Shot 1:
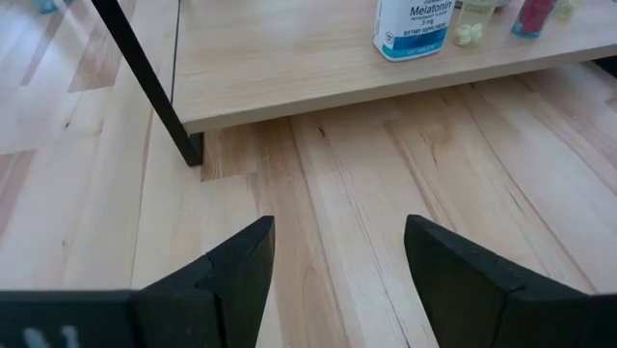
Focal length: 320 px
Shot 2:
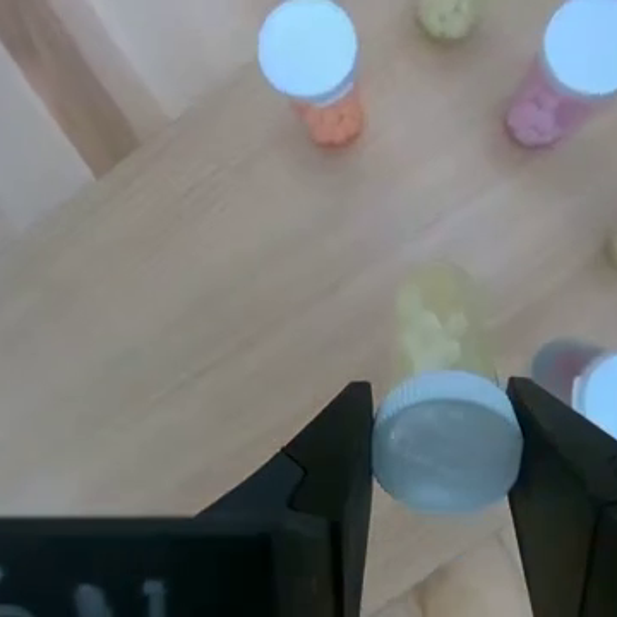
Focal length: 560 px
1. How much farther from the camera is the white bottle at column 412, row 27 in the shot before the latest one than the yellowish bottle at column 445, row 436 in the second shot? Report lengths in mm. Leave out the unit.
133
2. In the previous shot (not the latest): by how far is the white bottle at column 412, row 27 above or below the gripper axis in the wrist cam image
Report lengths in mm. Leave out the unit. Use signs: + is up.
75
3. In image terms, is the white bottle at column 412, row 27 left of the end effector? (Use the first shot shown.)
no
